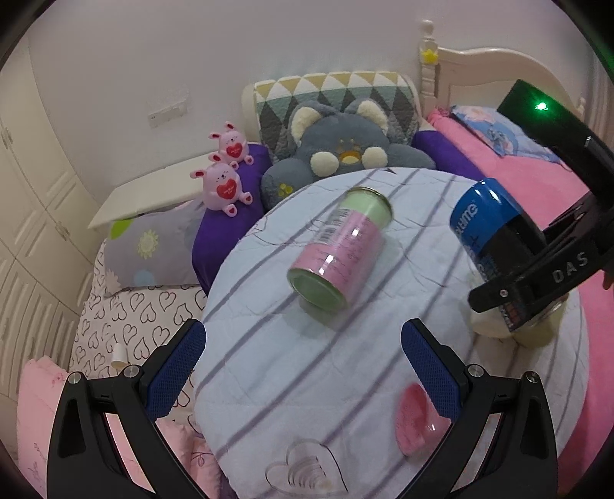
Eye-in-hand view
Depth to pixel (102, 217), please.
~39.0 inches.

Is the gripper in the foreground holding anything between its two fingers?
No, there is nothing held between its two fingers.

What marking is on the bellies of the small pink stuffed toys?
A red heart

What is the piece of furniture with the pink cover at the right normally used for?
It is a bed, normally used for sleeping.

